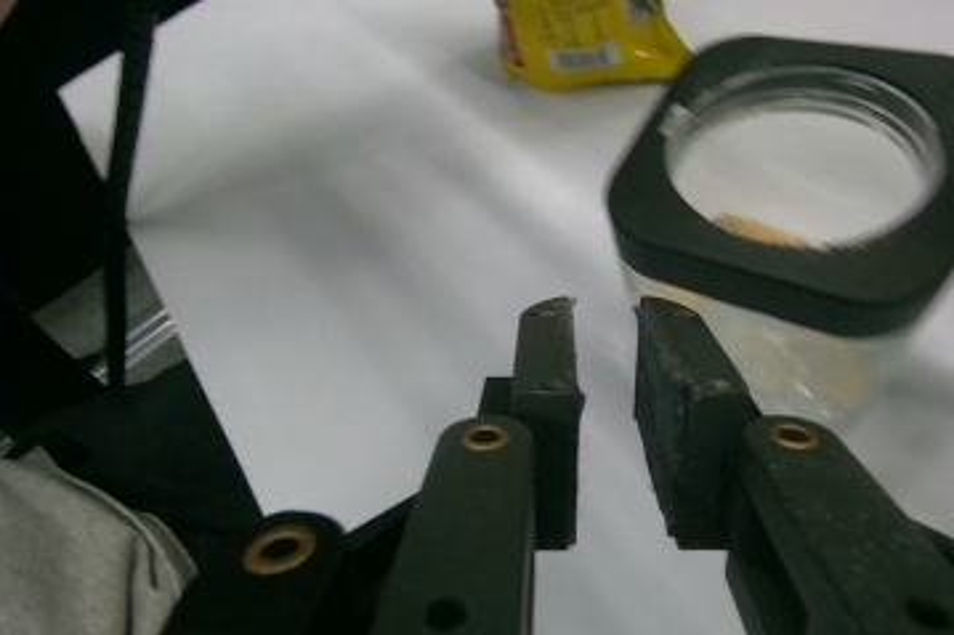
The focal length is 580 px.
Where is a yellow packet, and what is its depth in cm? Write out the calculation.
Position in the image: (591, 41)
Endpoints: (500, 45), (684, 45)
Size in the image = 684 - 500 = 184 px
Real size ≈ 8.6 cm
Depth = focal length · real size / size in the image = 580 · 8.6 / 184 = 27.1 cm
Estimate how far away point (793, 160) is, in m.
0.23
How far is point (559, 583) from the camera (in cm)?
17.1
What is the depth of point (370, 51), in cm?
34.5
